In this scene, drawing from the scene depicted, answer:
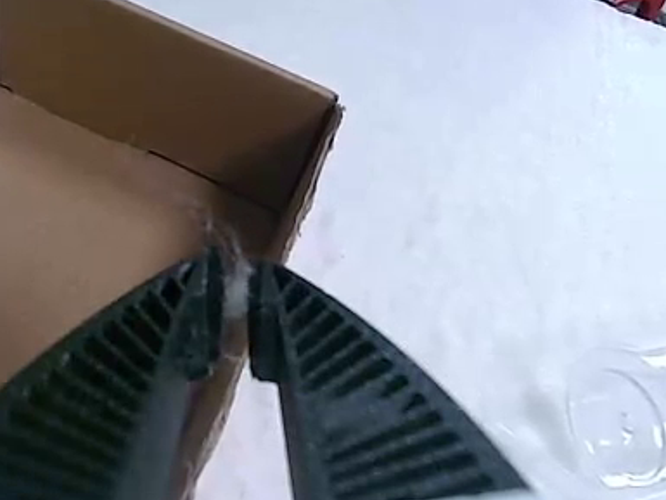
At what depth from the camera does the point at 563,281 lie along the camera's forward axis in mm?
300

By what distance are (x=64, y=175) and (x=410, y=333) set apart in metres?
0.12

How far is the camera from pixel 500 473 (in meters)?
0.09

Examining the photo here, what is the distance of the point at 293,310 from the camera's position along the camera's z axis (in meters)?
0.13

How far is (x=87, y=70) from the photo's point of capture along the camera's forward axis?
0.24 metres

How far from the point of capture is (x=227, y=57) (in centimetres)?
22.7

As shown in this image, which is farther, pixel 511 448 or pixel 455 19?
pixel 455 19

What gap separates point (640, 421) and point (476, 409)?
0.06m

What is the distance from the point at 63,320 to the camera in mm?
220

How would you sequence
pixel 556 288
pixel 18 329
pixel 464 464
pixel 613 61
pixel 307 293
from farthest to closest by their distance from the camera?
pixel 613 61
pixel 556 288
pixel 18 329
pixel 307 293
pixel 464 464

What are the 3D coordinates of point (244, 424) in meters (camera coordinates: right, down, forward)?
(-0.025, 0.048, 0.220)

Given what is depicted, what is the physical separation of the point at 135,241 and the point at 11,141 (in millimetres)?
57

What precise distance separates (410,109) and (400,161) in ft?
0.12

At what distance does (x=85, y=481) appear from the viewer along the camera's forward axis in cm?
8.9

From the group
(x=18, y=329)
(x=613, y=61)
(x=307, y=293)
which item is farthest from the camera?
(x=613, y=61)

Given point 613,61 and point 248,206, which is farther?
point 613,61

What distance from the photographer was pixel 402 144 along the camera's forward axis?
0.32 meters

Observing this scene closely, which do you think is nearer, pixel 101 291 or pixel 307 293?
pixel 307 293

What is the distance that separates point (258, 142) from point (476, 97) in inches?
5.91

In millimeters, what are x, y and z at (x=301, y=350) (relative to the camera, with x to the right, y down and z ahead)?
(-5, 15, 117)

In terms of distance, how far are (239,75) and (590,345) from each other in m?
0.15

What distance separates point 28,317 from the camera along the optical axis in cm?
21.7

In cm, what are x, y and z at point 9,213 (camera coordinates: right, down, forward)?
(-10.1, -1.1, 23.6)
